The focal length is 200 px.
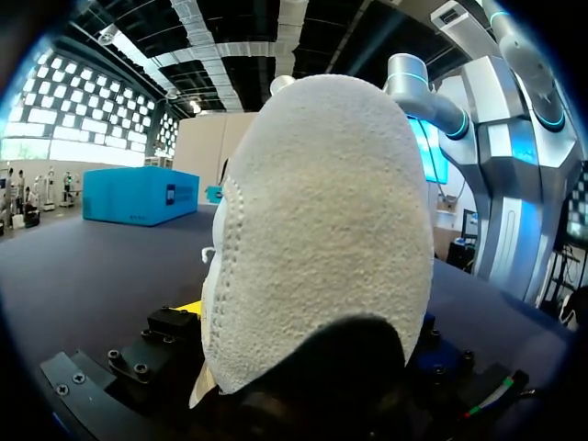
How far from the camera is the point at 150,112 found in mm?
4018

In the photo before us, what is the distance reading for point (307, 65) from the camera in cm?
367.2

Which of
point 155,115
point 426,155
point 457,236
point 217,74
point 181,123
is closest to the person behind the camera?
point 426,155

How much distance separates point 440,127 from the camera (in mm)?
416

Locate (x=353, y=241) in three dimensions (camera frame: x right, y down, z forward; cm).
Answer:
(1.5, 0.4, 4.6)

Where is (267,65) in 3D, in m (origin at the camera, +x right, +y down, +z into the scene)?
(-0.624, -3.997, 3.634)

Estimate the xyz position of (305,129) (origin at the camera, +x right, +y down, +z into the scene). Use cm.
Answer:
(0.4, -2.6, 4.9)

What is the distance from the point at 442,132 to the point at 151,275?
0.862 metres

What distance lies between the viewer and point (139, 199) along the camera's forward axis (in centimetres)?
34.6

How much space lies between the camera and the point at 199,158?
227.2cm

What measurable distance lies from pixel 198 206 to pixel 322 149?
0.942 meters

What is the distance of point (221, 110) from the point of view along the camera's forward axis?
5.028m

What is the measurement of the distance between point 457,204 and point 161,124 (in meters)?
7.632

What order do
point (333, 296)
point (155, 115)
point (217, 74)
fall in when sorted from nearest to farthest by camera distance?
point (333, 296)
point (217, 74)
point (155, 115)

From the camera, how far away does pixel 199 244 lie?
30.0 cm

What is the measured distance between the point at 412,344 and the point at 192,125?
9.763 ft

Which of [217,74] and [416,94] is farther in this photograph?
[217,74]

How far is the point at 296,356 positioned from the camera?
0.138 ft

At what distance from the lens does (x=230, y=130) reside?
7.233 feet

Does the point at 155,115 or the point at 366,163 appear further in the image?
the point at 155,115

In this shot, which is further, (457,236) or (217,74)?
(217,74)

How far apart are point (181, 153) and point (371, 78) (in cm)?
449.8

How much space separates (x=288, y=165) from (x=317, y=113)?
19mm
